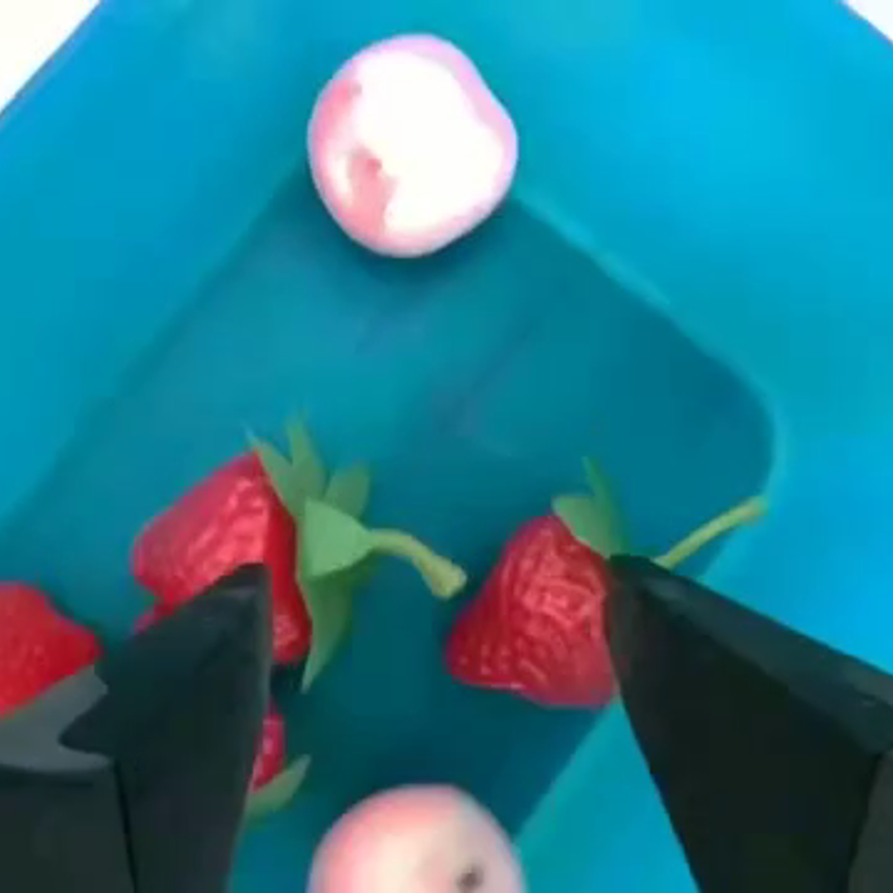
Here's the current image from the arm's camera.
(1) How must the teal tupperware at x=790, y=298 translate in the camera frame (left/right, up/down, forward/back) to arrive where the small round pink toy fruit at x=410, y=125 is?
Solution: Left 6.3 cm; up 2.4 cm; back 1.0 cm
(2) Is the small round pink toy fruit at x=410, y=125 slimmer than 4.8 cm? True or false?
Solution: True
